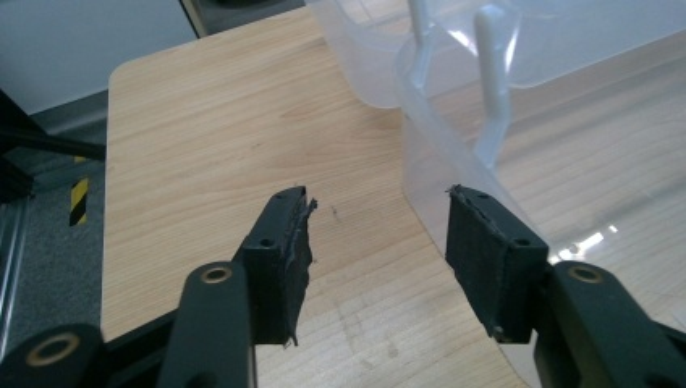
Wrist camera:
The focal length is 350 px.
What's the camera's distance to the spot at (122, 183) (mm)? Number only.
295

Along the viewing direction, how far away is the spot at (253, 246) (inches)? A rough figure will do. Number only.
3

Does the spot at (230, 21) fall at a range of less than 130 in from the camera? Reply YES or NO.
YES

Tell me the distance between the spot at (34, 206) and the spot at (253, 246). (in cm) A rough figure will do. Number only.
139

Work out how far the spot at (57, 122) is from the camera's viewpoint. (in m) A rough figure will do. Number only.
1.27

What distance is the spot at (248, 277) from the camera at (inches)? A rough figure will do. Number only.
3

